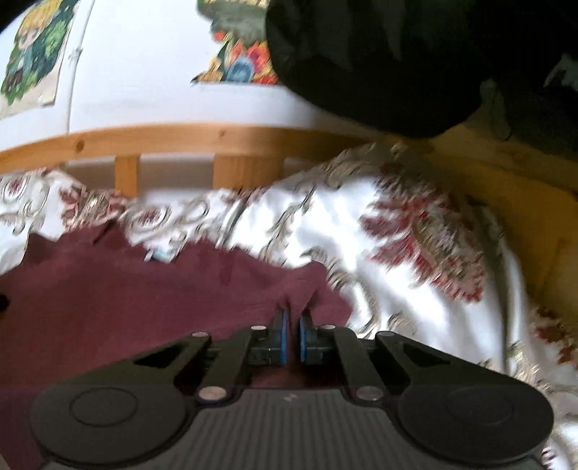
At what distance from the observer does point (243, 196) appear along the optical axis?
373 mm

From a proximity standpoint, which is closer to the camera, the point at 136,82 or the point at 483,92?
the point at 483,92

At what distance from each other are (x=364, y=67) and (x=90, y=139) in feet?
1.502

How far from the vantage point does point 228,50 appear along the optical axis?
39.3cm

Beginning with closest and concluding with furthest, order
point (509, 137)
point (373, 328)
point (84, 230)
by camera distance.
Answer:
point (373, 328)
point (509, 137)
point (84, 230)

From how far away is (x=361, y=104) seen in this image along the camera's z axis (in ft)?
0.712

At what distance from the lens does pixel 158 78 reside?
0.389 meters

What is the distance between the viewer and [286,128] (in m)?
0.410

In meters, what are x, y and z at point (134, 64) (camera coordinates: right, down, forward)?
(-0.311, -0.370, 0.363)

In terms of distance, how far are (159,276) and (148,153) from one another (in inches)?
10.79

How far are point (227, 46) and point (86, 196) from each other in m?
0.378

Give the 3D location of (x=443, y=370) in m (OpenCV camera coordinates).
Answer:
(0.043, 0.033, 0.061)

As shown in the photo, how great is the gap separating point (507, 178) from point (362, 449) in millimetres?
364

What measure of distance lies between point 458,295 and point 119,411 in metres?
0.247

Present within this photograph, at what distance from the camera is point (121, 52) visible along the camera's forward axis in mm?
344

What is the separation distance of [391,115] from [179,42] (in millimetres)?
442

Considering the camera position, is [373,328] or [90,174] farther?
[90,174]

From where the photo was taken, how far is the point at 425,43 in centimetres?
14.7

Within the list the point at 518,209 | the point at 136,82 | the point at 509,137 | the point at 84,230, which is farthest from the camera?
the point at 136,82

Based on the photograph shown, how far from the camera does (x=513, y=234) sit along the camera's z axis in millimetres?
244

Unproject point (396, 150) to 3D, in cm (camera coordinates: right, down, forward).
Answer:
(14.2, -13.9, 32.9)

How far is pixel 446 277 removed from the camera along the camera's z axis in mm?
216

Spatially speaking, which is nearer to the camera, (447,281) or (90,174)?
(447,281)
